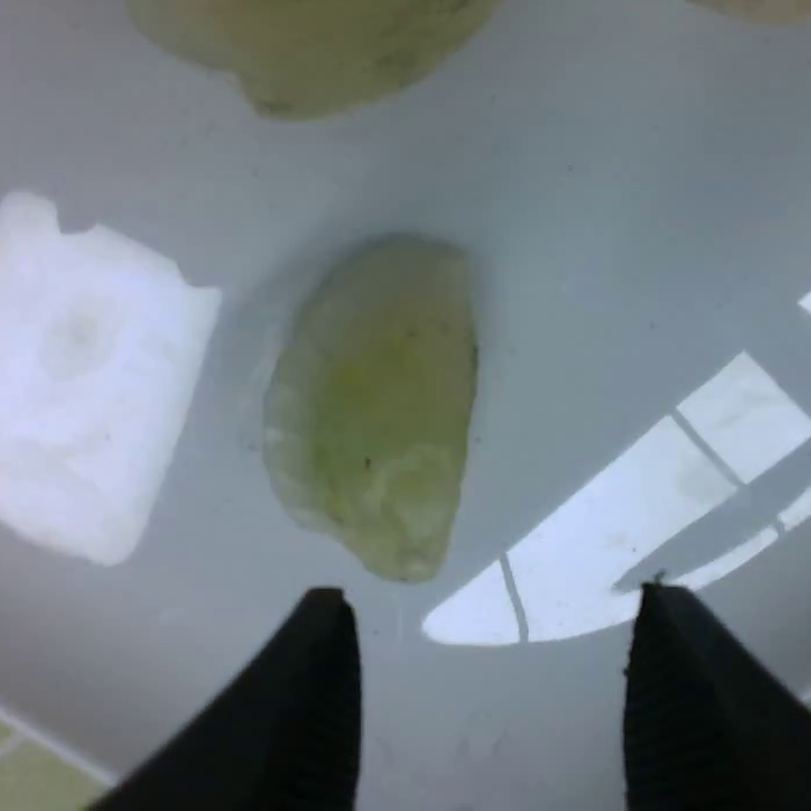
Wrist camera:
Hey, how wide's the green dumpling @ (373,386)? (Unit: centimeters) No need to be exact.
3
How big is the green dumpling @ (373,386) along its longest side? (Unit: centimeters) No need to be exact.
5
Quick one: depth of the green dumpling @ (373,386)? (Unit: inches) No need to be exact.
6
